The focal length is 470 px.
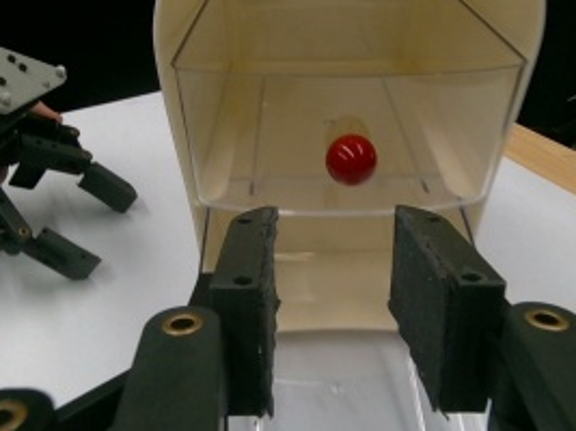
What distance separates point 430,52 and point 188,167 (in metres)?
0.17

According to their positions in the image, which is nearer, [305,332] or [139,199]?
[305,332]

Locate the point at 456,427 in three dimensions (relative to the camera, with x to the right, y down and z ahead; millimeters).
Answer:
(82, 103, 226)

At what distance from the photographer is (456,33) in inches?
8.81

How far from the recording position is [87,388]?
0.806ft

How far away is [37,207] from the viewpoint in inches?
14.41

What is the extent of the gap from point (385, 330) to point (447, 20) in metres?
0.17

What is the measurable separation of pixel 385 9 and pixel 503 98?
0.15m

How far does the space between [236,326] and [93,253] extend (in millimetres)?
283

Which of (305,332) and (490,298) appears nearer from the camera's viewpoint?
(490,298)

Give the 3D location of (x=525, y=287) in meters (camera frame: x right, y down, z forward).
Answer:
(0.151, 0.046, 0.296)

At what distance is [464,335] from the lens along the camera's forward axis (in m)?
0.07

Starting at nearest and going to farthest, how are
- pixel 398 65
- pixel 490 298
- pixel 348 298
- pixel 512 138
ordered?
pixel 490 298 < pixel 348 298 < pixel 398 65 < pixel 512 138

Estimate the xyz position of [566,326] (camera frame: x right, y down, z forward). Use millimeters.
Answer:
(40, 16, 67)

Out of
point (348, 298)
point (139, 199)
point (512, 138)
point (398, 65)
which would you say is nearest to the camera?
point (348, 298)

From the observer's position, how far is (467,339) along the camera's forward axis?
0.07 m

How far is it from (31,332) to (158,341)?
0.25 metres

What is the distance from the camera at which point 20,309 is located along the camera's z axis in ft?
0.94

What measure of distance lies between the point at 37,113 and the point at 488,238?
1.083 feet

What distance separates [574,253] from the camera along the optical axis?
320 millimetres

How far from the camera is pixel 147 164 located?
414mm

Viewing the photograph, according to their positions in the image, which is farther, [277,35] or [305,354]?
[277,35]

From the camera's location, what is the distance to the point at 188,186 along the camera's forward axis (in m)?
0.19
